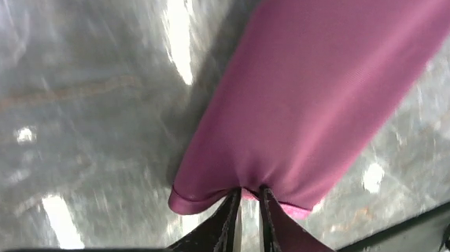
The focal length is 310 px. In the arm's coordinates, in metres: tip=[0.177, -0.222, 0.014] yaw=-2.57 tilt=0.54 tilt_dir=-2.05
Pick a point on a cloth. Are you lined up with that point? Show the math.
Cloth: at (327, 102)
Spot straight below the gripper: (246, 192)
Offset right in the picture ≈ 0.040 m
Offset up in the picture ≈ 0.041 m
Picture right, in the arm's axes = (cos(yaw), sin(yaw)) = (cos(-2.57), sin(-2.57)) = (-0.841, -0.541)
Picture up, in the arm's axes = (-sin(yaw), cos(yaw)) = (0.541, -0.841)
Move = offset right * picture right + offset up * picture up = 0.040 * (-0.841, -0.541) + 0.041 * (0.541, -0.841) = (-0.011, -0.056) m
New position = tip + move = (0.177, -0.222) + (-0.011, -0.056) = (0.166, -0.278) m
Length of the move = sqrt((-0.011)^2 + (-0.056)^2) = 0.057 m
Lined up (within 0.02 m)? 0.057 >= 0.02, so no
